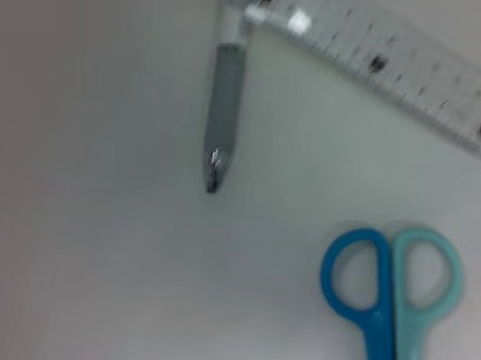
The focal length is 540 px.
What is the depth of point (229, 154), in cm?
20.9
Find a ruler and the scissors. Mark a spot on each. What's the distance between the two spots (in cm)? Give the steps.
Ruler: pixel (320, 14), depth ≈ 20.9 cm
Scissors: pixel (392, 317), depth ≈ 20.5 cm
Difference in the image plane ≈ 11.8 cm
Depth difference = 20.9 − 20.5 = 0.4 cm
Straight-line distance = √(difference in the image plane² + depth difference²) = √(11.8² + 0.4²) = 11.8 cm
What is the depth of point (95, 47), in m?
0.21
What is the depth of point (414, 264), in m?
0.21
